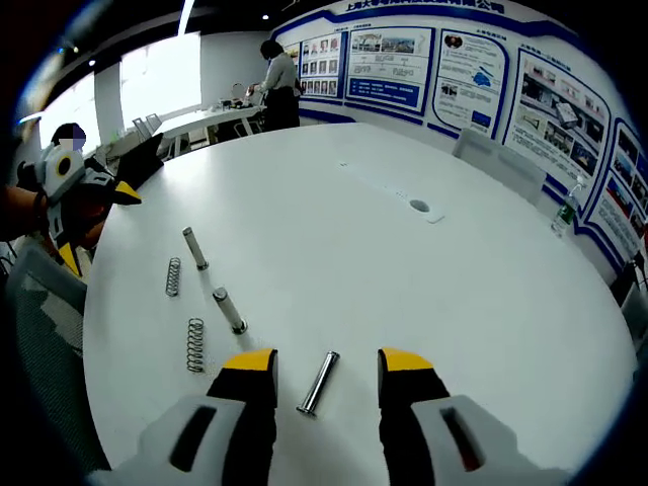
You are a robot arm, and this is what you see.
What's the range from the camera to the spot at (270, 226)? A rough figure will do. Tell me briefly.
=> Estimated at 12 inches.
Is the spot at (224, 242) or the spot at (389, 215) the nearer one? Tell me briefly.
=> the spot at (224, 242)
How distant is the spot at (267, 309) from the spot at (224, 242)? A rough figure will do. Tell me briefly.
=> Just about 5 inches.
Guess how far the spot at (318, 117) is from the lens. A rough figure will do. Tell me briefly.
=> 113 inches.
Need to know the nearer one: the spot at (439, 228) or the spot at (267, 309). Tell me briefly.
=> The spot at (267, 309), it seems.
